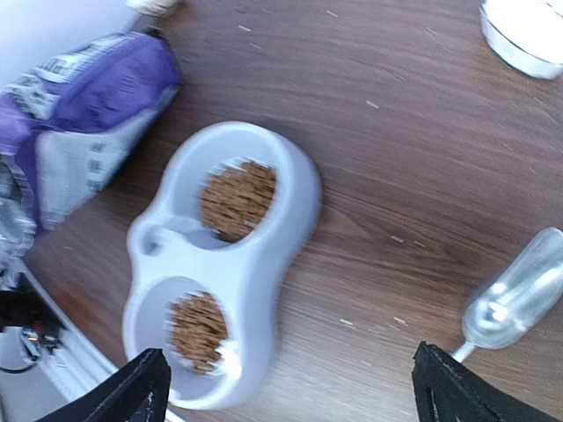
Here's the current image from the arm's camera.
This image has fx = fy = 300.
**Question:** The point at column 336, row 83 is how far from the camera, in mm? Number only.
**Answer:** 330

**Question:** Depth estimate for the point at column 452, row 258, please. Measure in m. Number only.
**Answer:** 0.244

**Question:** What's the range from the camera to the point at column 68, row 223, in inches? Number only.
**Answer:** 16.0

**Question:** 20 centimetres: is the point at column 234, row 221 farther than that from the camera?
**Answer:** Yes.

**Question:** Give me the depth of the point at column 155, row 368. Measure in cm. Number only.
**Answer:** 8.6

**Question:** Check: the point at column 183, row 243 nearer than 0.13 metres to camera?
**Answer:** No.

